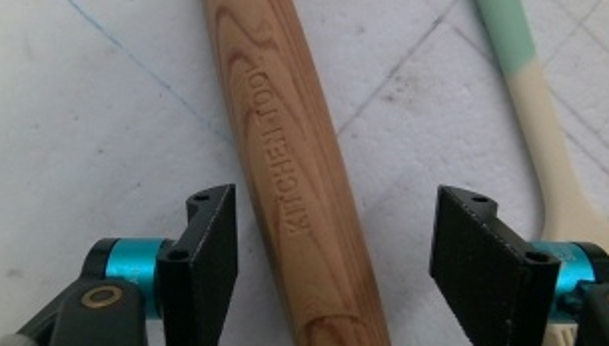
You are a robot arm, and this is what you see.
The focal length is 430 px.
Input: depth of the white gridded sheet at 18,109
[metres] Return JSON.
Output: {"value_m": 0.109}
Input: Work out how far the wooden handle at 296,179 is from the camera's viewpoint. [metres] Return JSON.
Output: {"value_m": 0.095}
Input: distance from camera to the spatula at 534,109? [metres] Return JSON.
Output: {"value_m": 0.119}
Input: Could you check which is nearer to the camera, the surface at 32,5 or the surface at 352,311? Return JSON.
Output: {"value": "surface at 352,311"}
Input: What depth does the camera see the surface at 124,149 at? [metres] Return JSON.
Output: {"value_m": 0.111}
